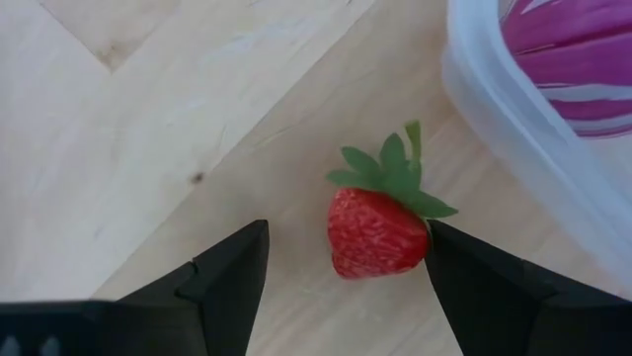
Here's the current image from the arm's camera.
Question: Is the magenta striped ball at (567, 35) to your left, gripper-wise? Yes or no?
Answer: no

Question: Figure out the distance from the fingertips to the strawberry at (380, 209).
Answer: approx. 19 mm

